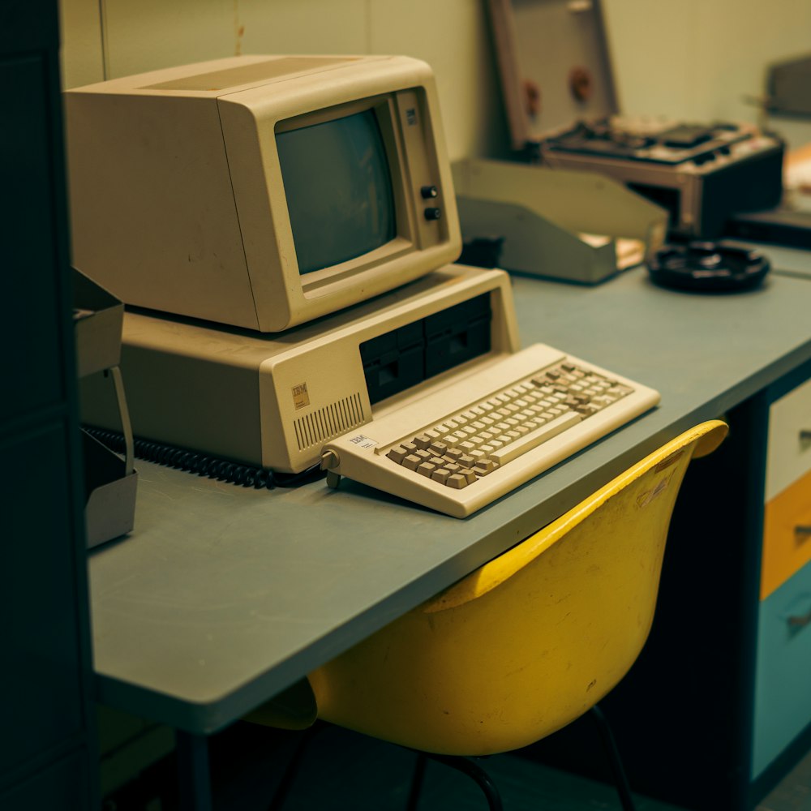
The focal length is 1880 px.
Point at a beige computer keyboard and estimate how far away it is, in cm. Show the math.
Pixel: (487, 431)
Edges: (329, 480), (653, 390)
Apparent size = sqrt((653 - 329)**2 + (480 - 390)**2) = 336 px
Actual size ~ 43.0 cm
Distance = focal length * actual size / apparent size = 1880 * 43.0 / 336 = 240.6 cm
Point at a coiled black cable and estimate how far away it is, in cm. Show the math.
Pixel: (203, 462)
Edges: (82, 426), (319, 477)
Apparent size = sqrt((319 - 82)**2 + (477 - 426)**2) = 242 px
Actual size ~ 30.6 cm
Distance = focal length * actual size / apparent size = 1880 * 30.6 / 242 = 237.7 cm
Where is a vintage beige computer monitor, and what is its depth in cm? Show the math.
Pixel: (259, 186)
Edges: (71, 195), (448, 176)
Apparent size = sqrt((448 - 71)**2 + (195 - 176)**2) = 377 px
Actual size ~ 49.2 cm
Distance = focal length * actual size / apparent size = 1880 * 49.2 / 377 = 245.3 cm
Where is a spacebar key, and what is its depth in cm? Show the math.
Pixel: (535, 438)
Edges: (493, 461), (579, 414)
Apparent size = sqrt((579 - 493)**2 + (461 - 414)**2) = 98 px
Actual size ~ 12.5 cm
Distance = focal length * actual size / apparent size = 1880 * 12.5 / 98 = 239.8 cm
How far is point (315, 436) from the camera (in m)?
2.352
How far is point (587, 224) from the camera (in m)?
3.311
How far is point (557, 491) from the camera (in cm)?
232.3
